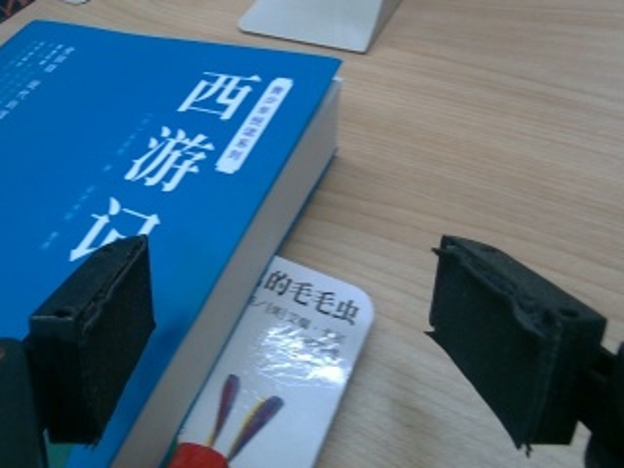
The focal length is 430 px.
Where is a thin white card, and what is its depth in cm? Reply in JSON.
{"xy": [283, 381], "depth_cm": 12.9}
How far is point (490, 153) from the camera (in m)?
0.175
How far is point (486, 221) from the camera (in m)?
0.159
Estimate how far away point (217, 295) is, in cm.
11.8
